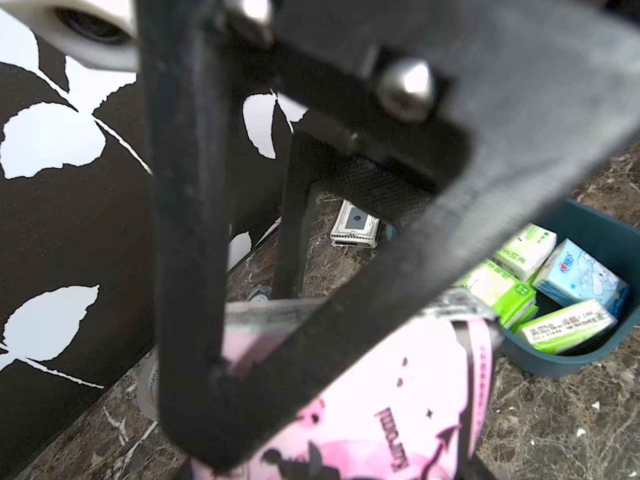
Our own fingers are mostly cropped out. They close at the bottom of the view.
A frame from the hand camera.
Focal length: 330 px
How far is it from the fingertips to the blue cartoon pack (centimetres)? 32.1 cm
